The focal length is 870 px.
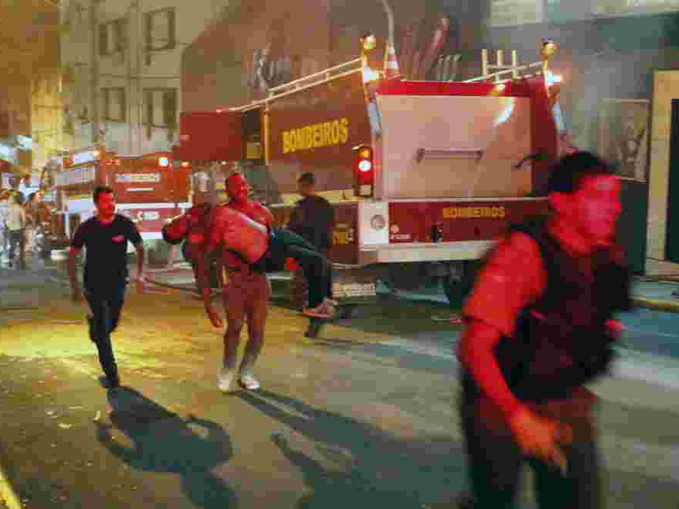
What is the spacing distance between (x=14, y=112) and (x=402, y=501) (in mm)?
60058

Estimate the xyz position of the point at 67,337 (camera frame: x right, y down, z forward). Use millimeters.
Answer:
(-3363, 1028, 10813)

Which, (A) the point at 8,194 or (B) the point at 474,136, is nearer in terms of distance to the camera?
(B) the point at 474,136

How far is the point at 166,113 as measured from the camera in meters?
41.4

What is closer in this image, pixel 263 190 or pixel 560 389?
pixel 560 389

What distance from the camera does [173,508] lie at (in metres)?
4.60

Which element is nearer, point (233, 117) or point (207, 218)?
point (207, 218)

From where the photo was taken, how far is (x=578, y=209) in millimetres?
2915

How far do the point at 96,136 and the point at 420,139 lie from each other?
28.6 meters

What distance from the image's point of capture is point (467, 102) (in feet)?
36.2

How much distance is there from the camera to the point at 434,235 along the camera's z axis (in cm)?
1079

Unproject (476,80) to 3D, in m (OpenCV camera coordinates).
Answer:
(1.93, -2.47, 12.31)

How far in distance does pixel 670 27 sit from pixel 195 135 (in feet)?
28.6

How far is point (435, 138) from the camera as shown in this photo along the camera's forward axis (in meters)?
10.9

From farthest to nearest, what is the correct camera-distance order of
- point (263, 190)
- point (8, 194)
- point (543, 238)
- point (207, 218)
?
1. point (8, 194)
2. point (263, 190)
3. point (207, 218)
4. point (543, 238)

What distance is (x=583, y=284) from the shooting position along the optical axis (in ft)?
9.60

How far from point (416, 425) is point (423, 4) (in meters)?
16.8

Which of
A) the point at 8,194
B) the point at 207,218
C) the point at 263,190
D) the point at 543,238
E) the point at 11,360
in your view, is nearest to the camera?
the point at 543,238

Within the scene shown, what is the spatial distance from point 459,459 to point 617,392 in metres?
2.25

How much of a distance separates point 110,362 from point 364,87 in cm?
468

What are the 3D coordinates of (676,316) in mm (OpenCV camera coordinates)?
(4573, 838, 11775)

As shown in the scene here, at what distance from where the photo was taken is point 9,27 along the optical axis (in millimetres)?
48284

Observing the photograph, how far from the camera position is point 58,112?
163ft
